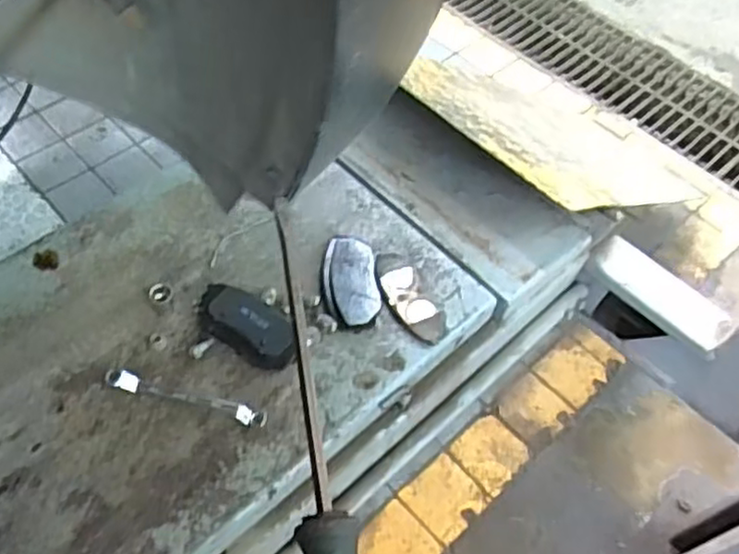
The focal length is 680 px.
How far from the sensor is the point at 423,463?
1.517m

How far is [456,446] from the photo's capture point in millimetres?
1558

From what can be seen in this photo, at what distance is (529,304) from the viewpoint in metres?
0.994

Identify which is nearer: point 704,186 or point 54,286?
point 54,286

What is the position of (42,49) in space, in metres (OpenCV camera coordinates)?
(-0.256, -0.178, 0.523)

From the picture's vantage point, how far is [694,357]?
101.8 cm

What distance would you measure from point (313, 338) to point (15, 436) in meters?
0.356

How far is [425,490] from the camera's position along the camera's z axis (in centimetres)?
148.9

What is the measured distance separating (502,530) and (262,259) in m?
0.885

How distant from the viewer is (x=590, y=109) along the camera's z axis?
7.492 feet

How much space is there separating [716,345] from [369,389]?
50.9 cm

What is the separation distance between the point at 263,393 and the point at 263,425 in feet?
0.134

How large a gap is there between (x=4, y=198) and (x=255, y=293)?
1279 mm

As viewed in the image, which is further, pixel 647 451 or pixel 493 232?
pixel 647 451

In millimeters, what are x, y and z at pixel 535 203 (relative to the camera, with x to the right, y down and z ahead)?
(245, -109, 1033)

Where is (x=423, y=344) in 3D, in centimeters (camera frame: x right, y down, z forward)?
(6.7, 8.5, 85.7)

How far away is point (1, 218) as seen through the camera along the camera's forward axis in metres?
1.768

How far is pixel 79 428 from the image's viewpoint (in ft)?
2.488

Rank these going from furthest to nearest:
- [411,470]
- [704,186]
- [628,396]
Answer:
[704,186] → [628,396] → [411,470]

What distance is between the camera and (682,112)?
7.723 ft

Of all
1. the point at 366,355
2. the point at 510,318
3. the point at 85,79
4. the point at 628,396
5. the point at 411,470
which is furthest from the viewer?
the point at 628,396

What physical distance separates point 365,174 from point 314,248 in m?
0.153

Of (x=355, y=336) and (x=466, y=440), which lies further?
(x=466, y=440)
